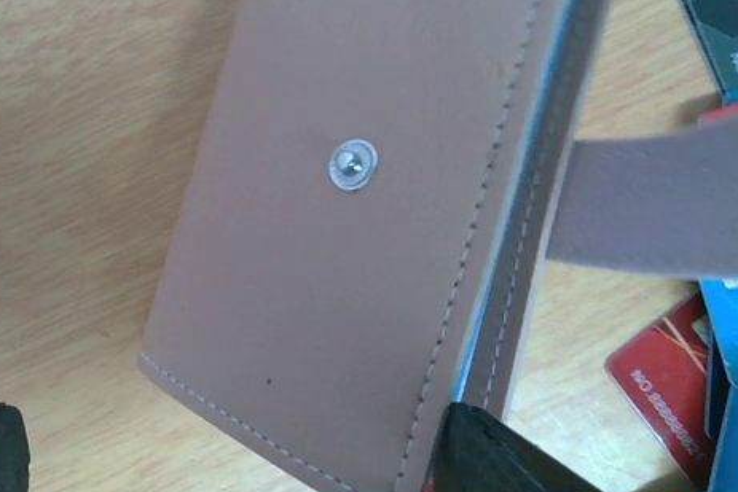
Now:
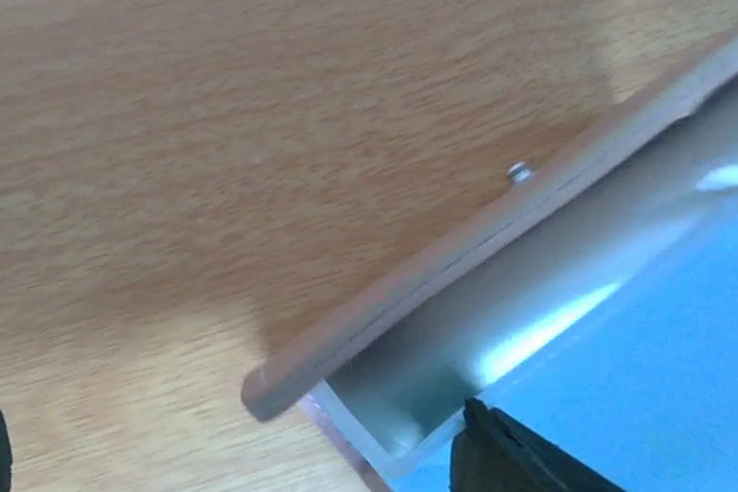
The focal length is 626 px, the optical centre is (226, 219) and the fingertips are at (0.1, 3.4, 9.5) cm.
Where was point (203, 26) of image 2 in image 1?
out of view
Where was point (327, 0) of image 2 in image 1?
out of view
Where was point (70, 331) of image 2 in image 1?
out of view
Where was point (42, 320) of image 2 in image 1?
out of view
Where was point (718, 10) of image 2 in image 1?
out of view
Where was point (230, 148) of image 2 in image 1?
out of view
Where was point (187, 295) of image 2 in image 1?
[42, 122]
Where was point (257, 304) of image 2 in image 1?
[108, 121]
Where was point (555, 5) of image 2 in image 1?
out of view
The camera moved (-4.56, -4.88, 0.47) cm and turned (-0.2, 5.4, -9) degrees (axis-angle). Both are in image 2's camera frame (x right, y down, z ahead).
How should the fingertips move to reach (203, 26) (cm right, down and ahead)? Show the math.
Same point in image 1: out of view, so can't triangulate
Estimated depth ≈ 14.1 cm
Right of the camera = (x − centre x) × depth / focal length = (203 − 226) × 14.1 / 626 = -0.5 cm
Down from the camera = (y − centre y) × depth / focal length = (26 − 219) × 14.1 / 626 = -4.3 cm
From the fingertips = (right, down, depth) − fingertips = (-0.5, -4.3, 14.1) − (0.1, 3.4, 9.5) = (-0.6, -7.7, 4.6) cm
If I closed now, would that point be between the fingertips? no
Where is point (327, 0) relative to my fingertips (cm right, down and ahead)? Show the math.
Same point in image 1: out of view, so can't triangulate
Estimated depth ≈ 14.4 cm
Right of the camera = (x − centre x) × depth / focal length = (327 − 226) × 14.4 / 626 = 2.3 cm
Down from the camera = (y − centre y) × depth / focal length = (0 − 219) × 14.4 / 626 = -5.0 cm
From the fingertips = (right, down, depth) − fingertips = (2.3, -5.0, 14.4) − (0.1, 3.4, 9.5) = (2.2, -8.4, 4.9) cm
If I closed now, would that point be between the fingertips? no
